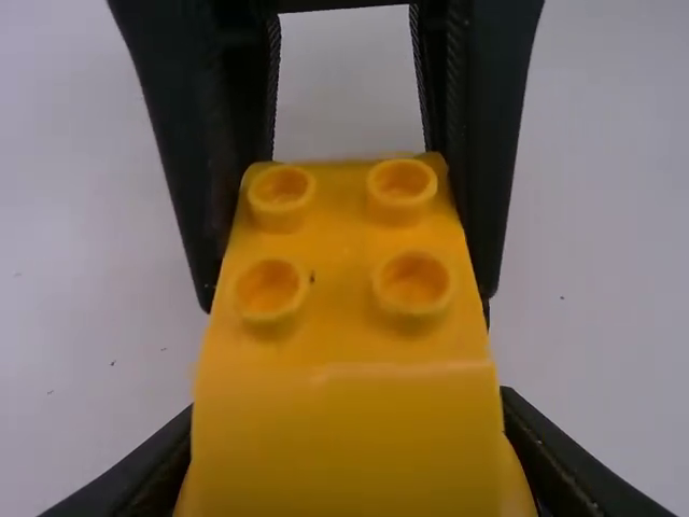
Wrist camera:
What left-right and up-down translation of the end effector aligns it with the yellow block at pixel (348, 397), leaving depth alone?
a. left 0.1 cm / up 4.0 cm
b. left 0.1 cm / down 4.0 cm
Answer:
a
